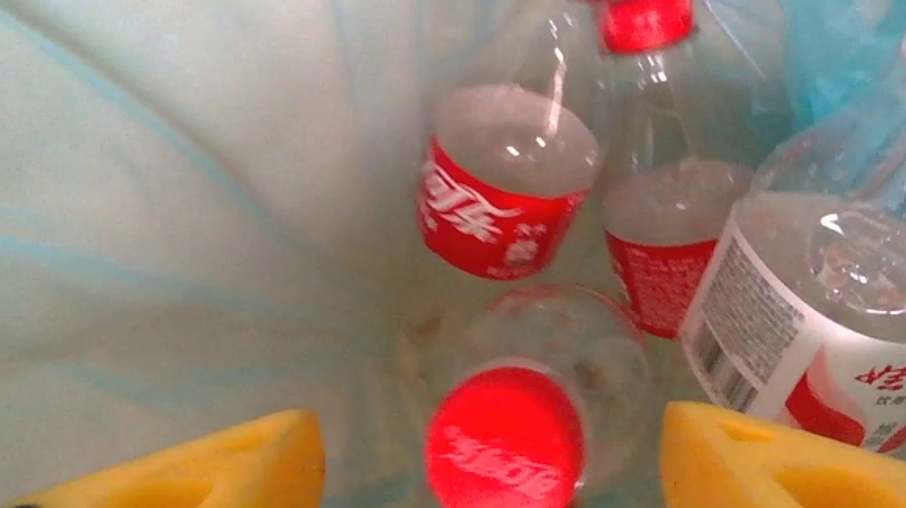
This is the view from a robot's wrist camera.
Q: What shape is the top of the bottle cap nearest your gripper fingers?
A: The top of that cap is round.
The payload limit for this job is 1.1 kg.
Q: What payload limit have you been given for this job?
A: My payload limit for this job is 1.1 kg.
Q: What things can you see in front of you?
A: I can see several clear plastic bottles, a pale blue plastic liner and two yellow gripper fingers.
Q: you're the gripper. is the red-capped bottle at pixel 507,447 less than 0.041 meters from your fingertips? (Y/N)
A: Y
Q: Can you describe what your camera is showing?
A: My yellow gripper fingers are reaching toward clear plastic bottles with red or white labels, gathered against a pale bluish plastic liner.
